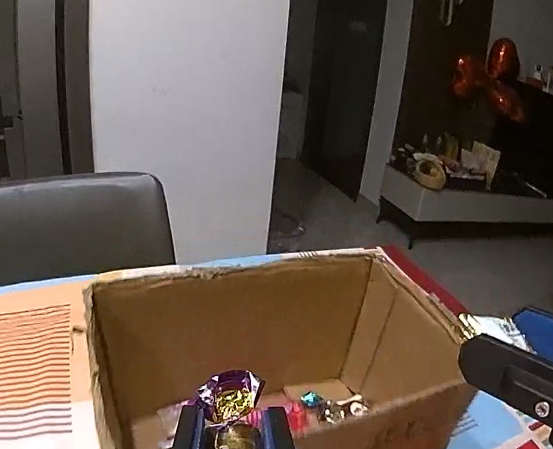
(1) As seen in the photo, which lies farther from the camera: the spot at (294, 234) or the spot at (331, 9)?
Solution: the spot at (331, 9)
(2) I need to know which is nearer the camera, the spot at (302, 411) or the spot at (512, 364).
Solution: the spot at (512, 364)
(3) What's the range from the camera to the spot at (371, 183) (m)?
Solution: 2.79 meters
(4) Roughly how far is the spot at (294, 234) from the spot at (371, 183) in the actual scene (m)?
Solution: 1.17 meters
